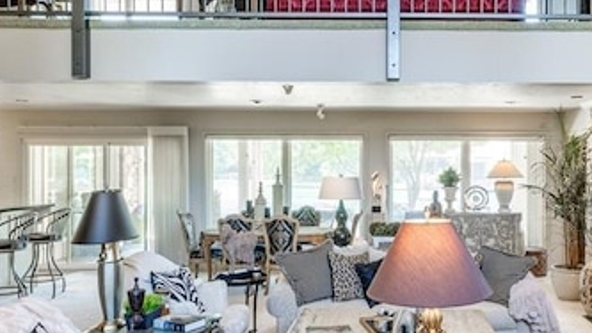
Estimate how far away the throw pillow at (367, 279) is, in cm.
495.7
